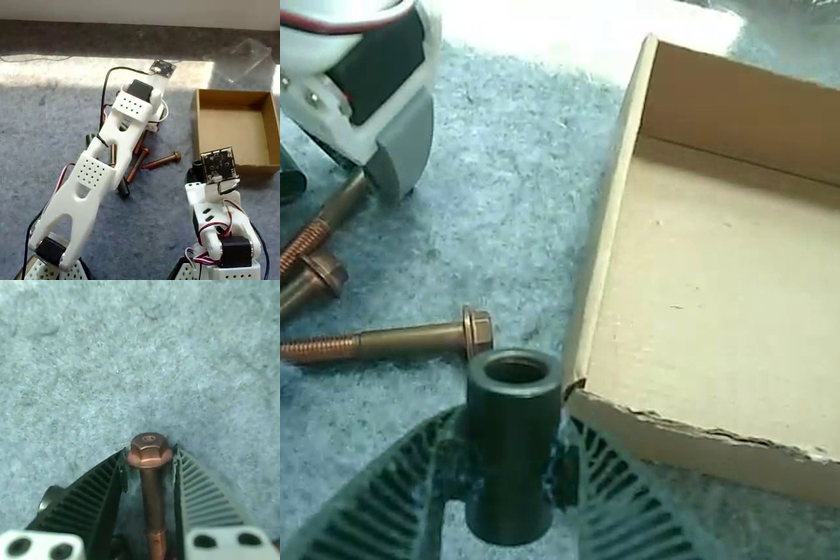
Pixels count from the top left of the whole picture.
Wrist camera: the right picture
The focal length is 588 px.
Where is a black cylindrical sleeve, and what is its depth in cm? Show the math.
Position in the image: (512, 437)
Edges: (514, 350), (514, 544)
Size in the image = 544 − 350 = 194 px
Physical size ≈ 3.9 cm
Distance from the camera = focal length × physical size / size in the image = 588 × 3.9 / 194 = 11.8 cm
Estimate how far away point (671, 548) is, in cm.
8.7
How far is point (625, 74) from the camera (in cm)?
29.6
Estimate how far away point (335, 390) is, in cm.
20.2
